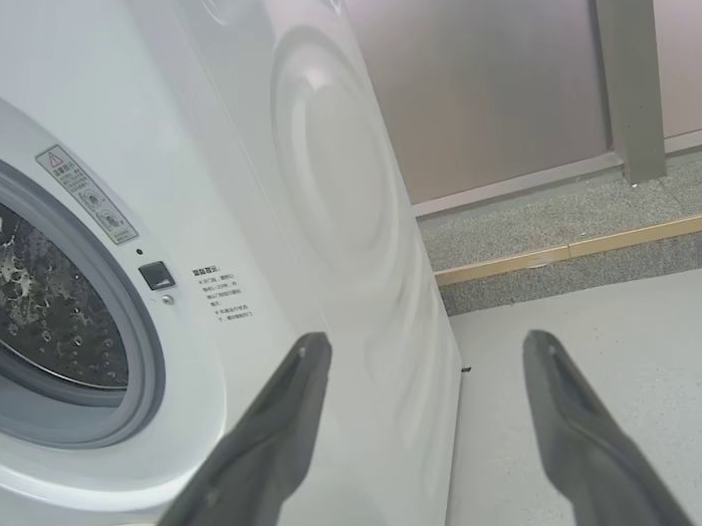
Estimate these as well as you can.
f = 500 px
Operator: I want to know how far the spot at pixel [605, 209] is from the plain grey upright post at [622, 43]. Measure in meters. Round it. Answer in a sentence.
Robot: From the spot at pixel [605, 209] to the plain grey upright post at [622, 43] it is 0.35 m.
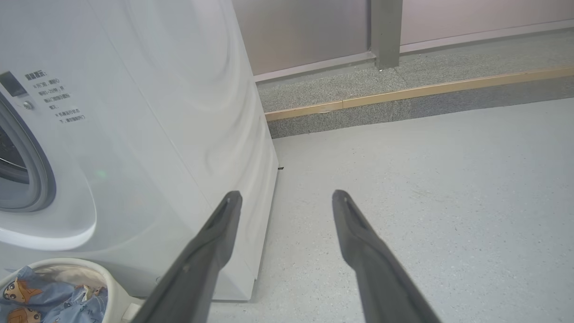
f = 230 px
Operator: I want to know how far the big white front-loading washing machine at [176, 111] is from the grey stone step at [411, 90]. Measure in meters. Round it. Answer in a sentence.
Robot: From the big white front-loading washing machine at [176, 111] to the grey stone step at [411, 90] it is 0.80 m.
